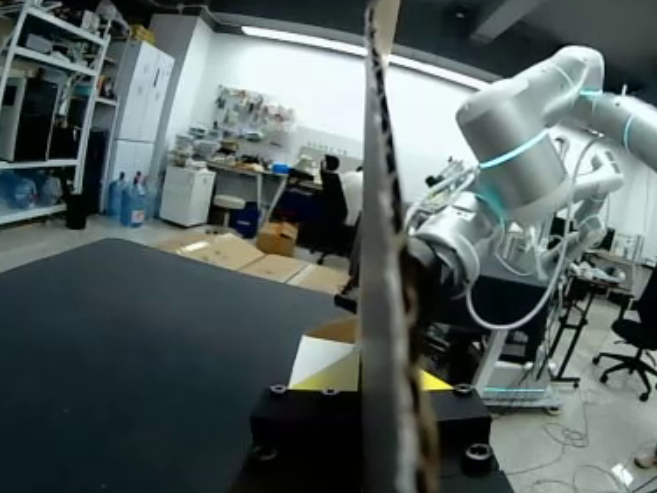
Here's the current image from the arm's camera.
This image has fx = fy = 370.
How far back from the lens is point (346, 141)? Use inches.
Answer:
189.3
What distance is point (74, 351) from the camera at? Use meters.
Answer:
0.334
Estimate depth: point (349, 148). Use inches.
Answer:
189.8
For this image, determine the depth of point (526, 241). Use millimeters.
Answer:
1872
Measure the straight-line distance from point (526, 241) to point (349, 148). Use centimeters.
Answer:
332.7
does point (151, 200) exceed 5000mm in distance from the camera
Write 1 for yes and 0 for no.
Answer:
0
